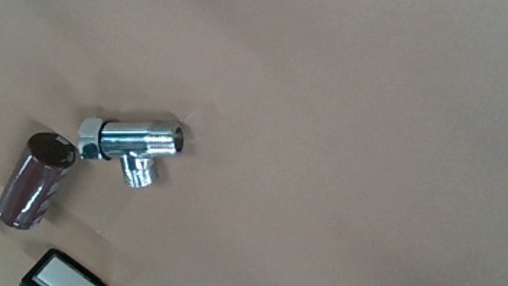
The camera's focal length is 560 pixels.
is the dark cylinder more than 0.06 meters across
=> No
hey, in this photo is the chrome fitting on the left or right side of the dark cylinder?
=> Right
